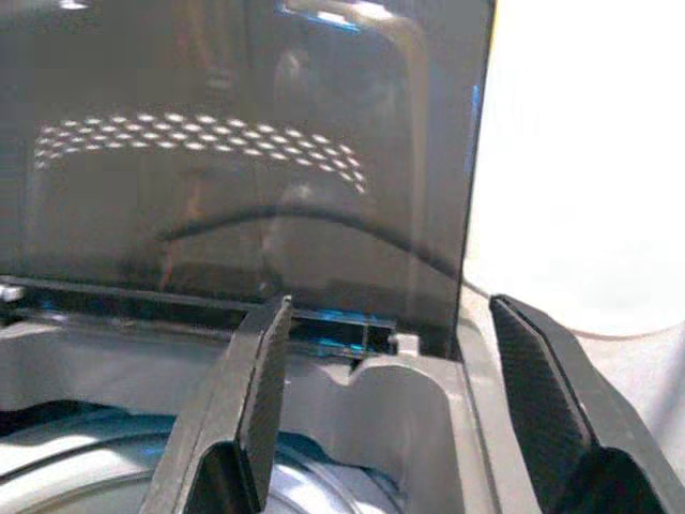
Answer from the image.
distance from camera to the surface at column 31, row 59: 34cm.
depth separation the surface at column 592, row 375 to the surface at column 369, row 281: 26cm.
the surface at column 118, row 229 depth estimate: 37cm.
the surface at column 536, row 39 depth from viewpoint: 44cm.
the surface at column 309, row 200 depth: 34cm.
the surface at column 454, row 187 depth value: 31cm.
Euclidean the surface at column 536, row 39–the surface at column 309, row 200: 30cm.
